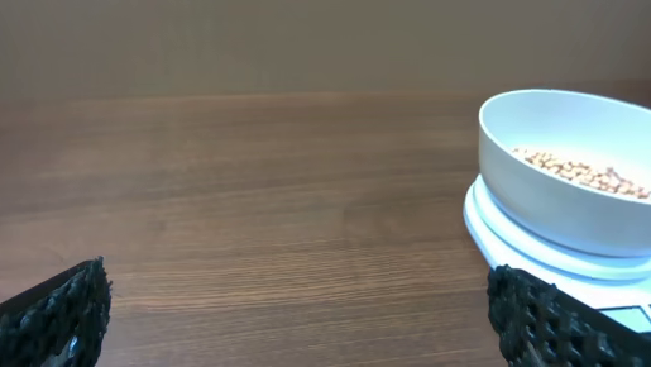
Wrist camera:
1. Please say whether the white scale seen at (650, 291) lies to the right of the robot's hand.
Yes
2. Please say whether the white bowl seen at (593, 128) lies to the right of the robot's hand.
Yes
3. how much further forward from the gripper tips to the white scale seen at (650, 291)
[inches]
5.2
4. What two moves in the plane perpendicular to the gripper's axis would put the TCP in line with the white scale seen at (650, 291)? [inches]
9.2 right / 5.6 down
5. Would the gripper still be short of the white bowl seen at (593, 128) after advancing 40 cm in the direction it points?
No
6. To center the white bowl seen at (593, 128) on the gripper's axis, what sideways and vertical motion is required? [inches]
10.0 right / 3.1 down
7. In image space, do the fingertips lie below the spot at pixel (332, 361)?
No
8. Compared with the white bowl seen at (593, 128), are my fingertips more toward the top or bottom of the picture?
Bottom
